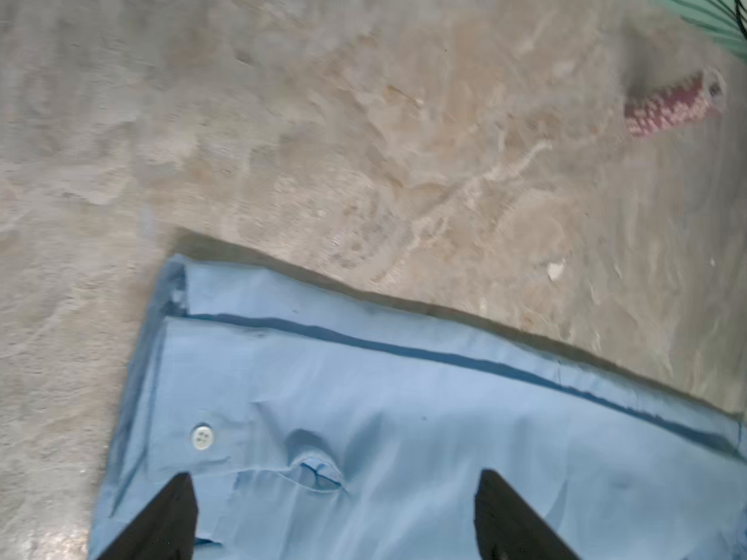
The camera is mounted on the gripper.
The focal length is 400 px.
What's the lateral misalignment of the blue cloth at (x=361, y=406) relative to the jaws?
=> 21 mm to the right
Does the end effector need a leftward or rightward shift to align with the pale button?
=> left
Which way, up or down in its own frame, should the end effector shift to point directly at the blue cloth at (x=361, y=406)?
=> down
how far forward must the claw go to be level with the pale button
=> 103 mm
